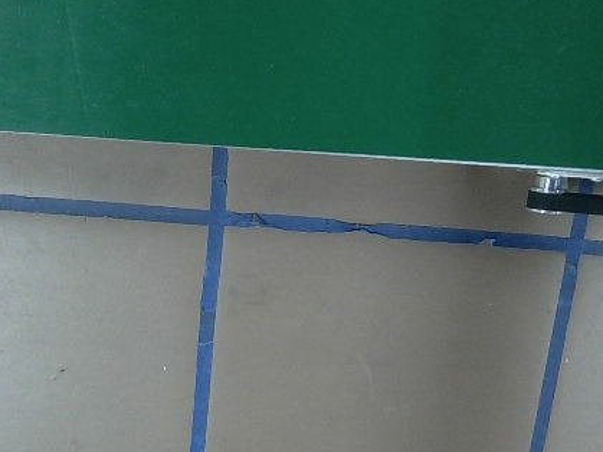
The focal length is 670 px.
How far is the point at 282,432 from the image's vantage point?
45.9 cm

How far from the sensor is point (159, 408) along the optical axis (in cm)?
44.4

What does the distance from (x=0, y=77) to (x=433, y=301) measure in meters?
0.299

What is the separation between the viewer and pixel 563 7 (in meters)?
0.359

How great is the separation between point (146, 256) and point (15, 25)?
0.533 ft

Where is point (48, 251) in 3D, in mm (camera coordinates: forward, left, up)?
(416, 162, -16)

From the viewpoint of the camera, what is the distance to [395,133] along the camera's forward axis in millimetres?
356

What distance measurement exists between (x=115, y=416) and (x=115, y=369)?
0.034m

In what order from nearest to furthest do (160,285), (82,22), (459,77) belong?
(82,22) → (459,77) → (160,285)

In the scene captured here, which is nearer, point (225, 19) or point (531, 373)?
point (225, 19)

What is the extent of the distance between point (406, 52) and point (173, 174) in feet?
0.525

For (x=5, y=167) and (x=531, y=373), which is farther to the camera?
(x=531, y=373)

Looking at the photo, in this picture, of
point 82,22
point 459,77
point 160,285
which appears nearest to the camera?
point 82,22

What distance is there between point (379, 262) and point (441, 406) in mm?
114

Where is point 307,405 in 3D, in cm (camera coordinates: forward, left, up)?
(45.7, -0.4, -12.3)

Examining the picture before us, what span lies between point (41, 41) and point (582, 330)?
38.8cm

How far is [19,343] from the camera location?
424mm

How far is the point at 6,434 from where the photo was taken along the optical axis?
0.434 meters

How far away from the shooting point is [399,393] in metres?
0.464

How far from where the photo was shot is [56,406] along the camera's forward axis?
1.427ft

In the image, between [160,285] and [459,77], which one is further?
[160,285]

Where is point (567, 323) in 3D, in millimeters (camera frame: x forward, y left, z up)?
(470, -180, -66)

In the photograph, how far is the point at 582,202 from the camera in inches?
15.89
